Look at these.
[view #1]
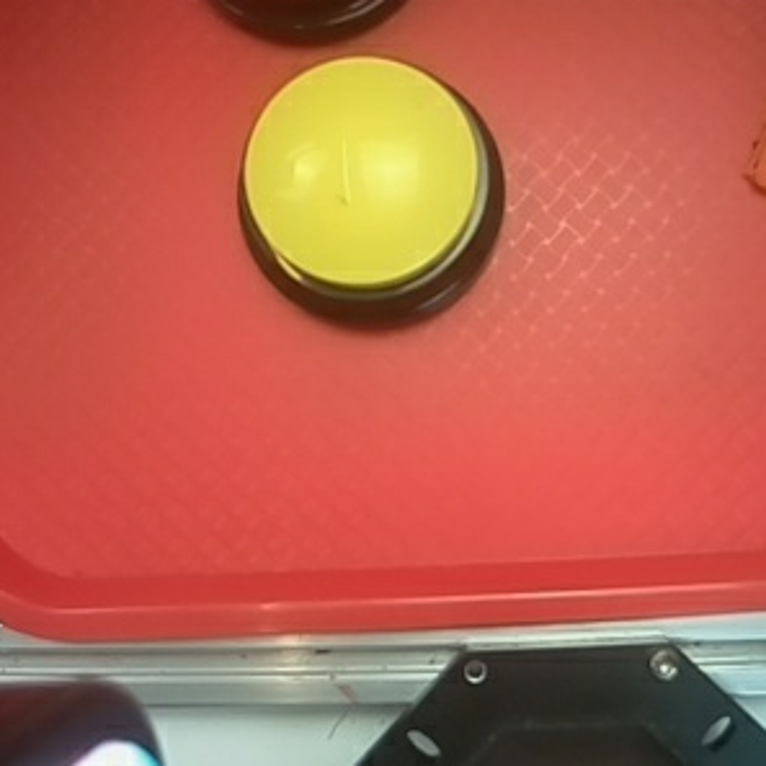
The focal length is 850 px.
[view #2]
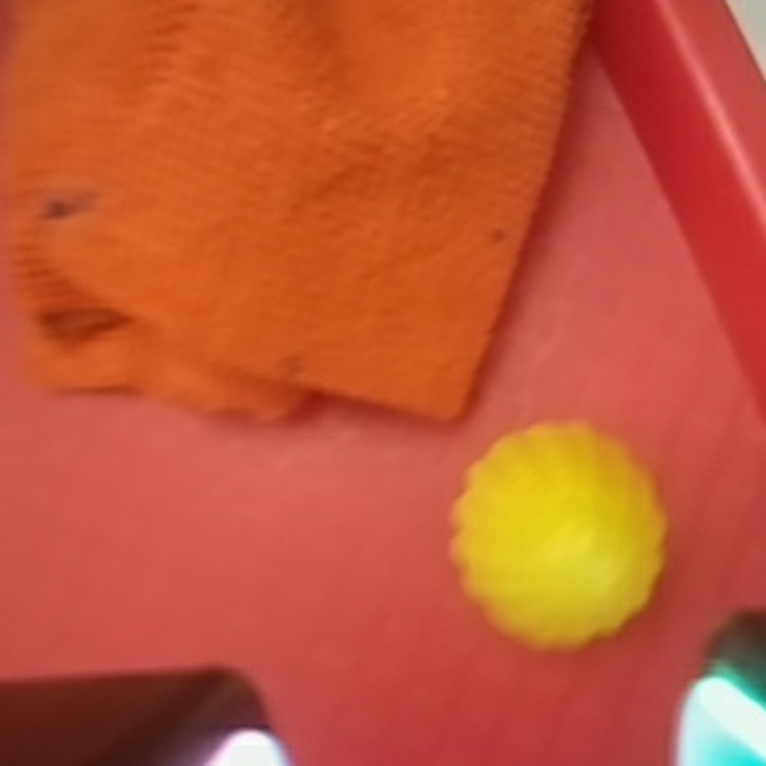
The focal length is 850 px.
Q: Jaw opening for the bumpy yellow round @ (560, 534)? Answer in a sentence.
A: For the bumpy yellow round @ (560, 534), the width is 3.3 centimeters.
